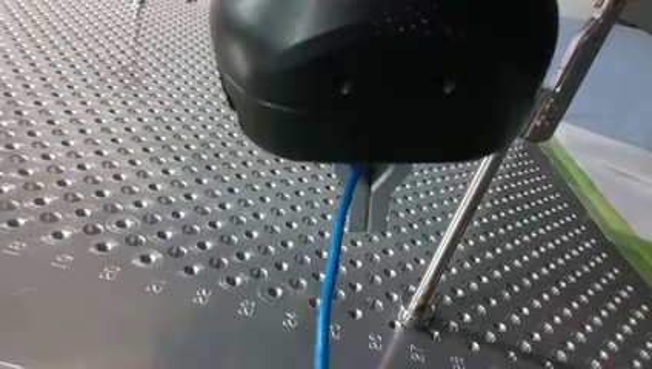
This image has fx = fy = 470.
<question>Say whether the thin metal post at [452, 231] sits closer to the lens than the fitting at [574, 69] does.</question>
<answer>No</answer>
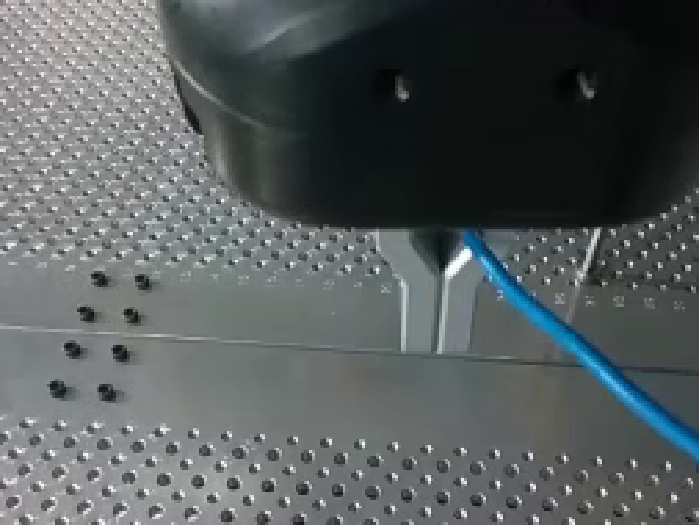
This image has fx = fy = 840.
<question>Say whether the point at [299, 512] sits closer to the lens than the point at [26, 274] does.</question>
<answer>Yes</answer>
